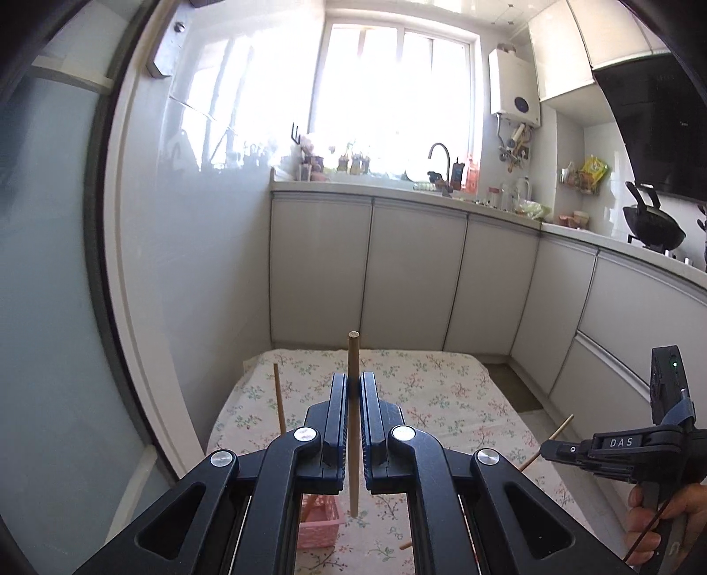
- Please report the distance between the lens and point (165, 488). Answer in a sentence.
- In this image, the depth of point (165, 488) is roughly 22.6 cm.
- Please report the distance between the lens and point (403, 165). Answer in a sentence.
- The depth of point (403, 165) is 149.8 cm.
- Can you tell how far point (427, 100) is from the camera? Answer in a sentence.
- In camera coordinates, point (427, 100) has a depth of 138.2 cm.
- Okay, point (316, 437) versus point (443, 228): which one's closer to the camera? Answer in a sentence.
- Looking at point (316, 437) and point (443, 228), the camera sits closer to point (316, 437).
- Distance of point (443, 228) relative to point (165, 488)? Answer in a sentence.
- The distance of point (165, 488) from point (443, 228) is about 116.5 cm.
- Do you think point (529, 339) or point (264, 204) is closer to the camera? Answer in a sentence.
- Of point (264, 204) and point (529, 339), the one nearer the lens is point (264, 204).
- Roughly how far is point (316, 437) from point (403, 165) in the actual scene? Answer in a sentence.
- In the real scene, point (316, 437) and point (403, 165) are separated by 173.0 cm, point to point.
